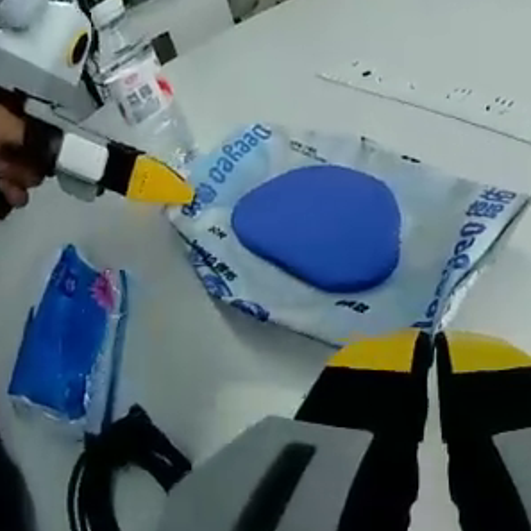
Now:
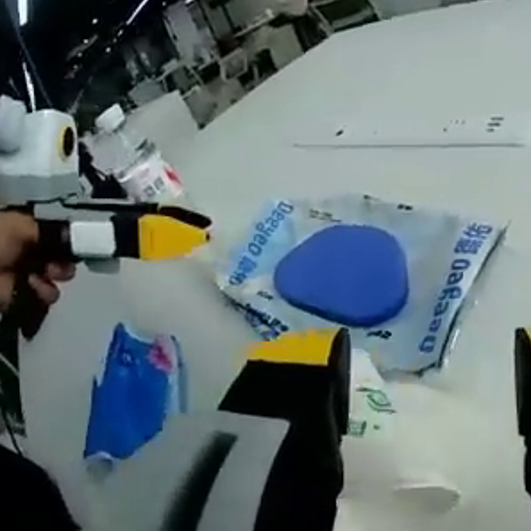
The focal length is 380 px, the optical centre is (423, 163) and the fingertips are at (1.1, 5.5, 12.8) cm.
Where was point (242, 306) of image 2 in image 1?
[188, 242]
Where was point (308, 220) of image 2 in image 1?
[288, 153]
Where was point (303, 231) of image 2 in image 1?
[280, 164]
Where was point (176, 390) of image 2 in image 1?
[113, 333]
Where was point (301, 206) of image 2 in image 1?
[280, 133]
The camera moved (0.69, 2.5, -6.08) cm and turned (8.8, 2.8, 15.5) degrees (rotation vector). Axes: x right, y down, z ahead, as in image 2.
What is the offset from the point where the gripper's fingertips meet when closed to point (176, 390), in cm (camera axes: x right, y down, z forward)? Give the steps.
In image 1: (113, 333)
Lens distortion: too large to triangulate
Depth by eye ~ 19.6 cm
Right of the camera ~ -18.1 cm
Down from the camera ~ 16.7 cm
Offset = (right, down, depth) - fingertips = (-18.1, 16.7, 19.6) - (1.1, 5.5, 12.8) = (-19.2, 11.2, 6.8) cm
Between the fingers? no
